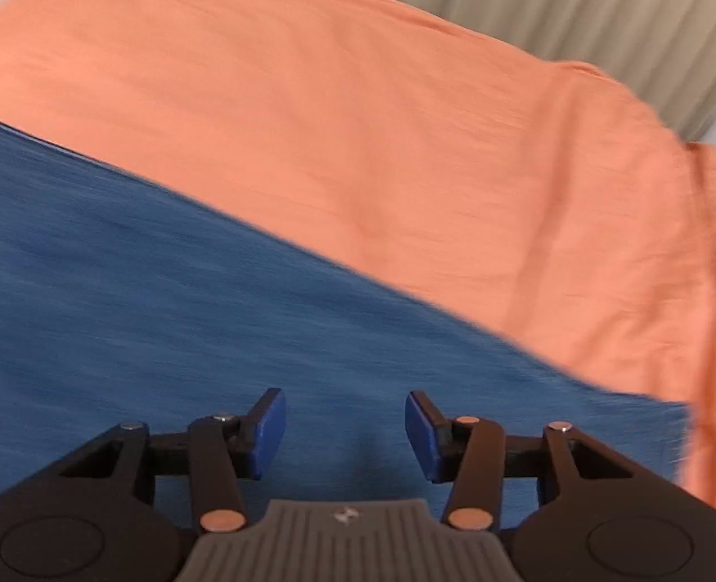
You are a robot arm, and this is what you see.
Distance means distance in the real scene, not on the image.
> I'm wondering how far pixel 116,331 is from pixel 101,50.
15.2 in
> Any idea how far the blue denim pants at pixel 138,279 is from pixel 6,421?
4.8 in
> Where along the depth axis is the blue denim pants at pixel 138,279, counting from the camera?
9.3 in
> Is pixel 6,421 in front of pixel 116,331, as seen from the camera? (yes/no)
yes
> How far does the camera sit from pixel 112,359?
8.0 in
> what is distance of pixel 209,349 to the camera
8.9 in
